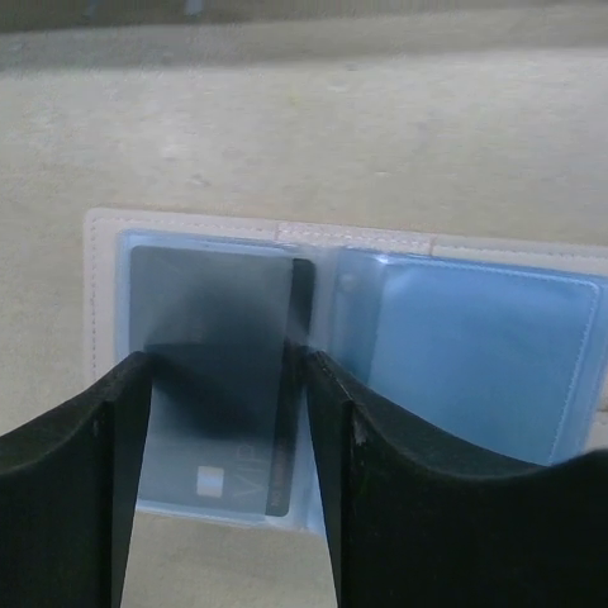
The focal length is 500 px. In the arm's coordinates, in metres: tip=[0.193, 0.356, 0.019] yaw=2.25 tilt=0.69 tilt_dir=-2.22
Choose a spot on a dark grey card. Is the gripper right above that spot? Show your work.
Dark grey card: at (212, 298)
Spot straight below the gripper: (229, 362)
Offset right in the picture ≈ -0.006 m
Offset up in the picture ≈ 0.020 m
Picture right, in the arm's axes = (cos(yaw), sin(yaw)) = (cos(2.25), sin(2.25)) = (-0.628, 0.778)
Picture up, in the arm's axes = (-sin(yaw), cos(yaw)) = (-0.778, -0.628)
Move = offset right × picture right + offset up × picture up = -0.006 × (-0.628, 0.778) + 0.020 × (-0.778, -0.628) = (-0.012, -0.017) m
New position = tip + move = (0.193, 0.356) + (-0.012, -0.017) = (0.181, 0.339) m
Distance to move = √((-0.012)² + (-0.017)²) = 0.021 m
Lined up (within 0.02 m)? 0.021 ≥ 0.02, so no
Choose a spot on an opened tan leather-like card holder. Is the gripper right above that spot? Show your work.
Opened tan leather-like card holder: at (478, 336)
Spot straight below the gripper: (229, 362)
Offset right in the picture ≈ 0.069 m
Offset up in the picture ≈ 0.012 m
Picture right, in the arm's axes = (cos(yaw), sin(yaw)) = (cos(2.25), sin(2.25)) = (-0.628, 0.778)
Picture up, in the arm's axes = (-sin(yaw), cos(yaw)) = (-0.778, -0.628)
Move = offset right × picture right + offset up × picture up = 0.069 × (-0.628, 0.778) + 0.012 × (-0.778, -0.628) = (-0.053, 0.046) m
New position = tip + move = (0.193, 0.356) + (-0.053, 0.046) = (0.140, 0.402) m
Distance to move = √((-0.053)² + 0.046²) = 0.070 m
Lined up (within 0.02 m)? 0.070 ≥ 0.02, so no
